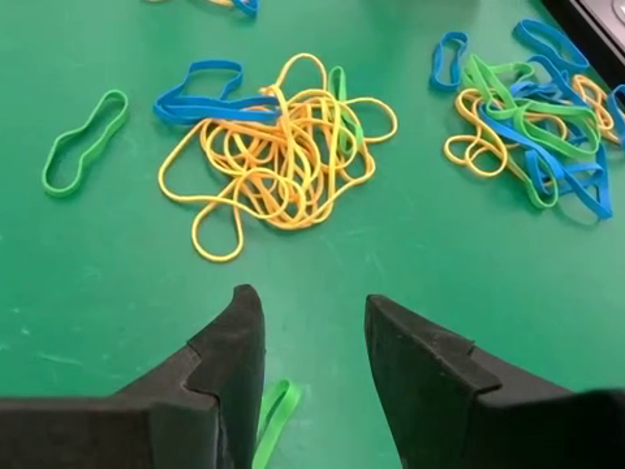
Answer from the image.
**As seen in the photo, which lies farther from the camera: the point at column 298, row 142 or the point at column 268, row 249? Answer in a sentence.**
When the point at column 298, row 142 and the point at column 268, row 249 are compared by camera distance, the farther is the point at column 298, row 142.

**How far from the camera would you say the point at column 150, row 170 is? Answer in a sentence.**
In camera coordinates, the point at column 150, row 170 has a depth of 9.2 in.

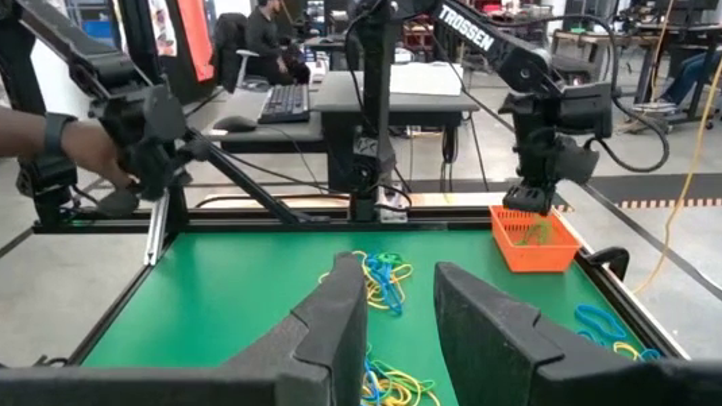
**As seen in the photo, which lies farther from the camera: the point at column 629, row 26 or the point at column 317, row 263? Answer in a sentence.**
When the point at column 629, row 26 and the point at column 317, row 263 are compared by camera distance, the farther is the point at column 629, row 26.

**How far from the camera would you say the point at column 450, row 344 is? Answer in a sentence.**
In camera coordinates, the point at column 450, row 344 has a depth of 3.7 in.

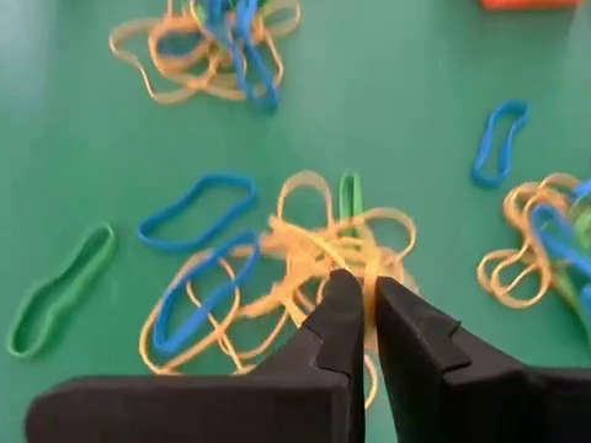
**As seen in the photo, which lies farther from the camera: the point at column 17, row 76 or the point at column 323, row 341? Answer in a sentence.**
When the point at column 17, row 76 and the point at column 323, row 341 are compared by camera distance, the farther is the point at column 17, row 76.

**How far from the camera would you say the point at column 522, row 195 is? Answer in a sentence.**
In camera coordinates, the point at column 522, row 195 has a depth of 9.4 in.

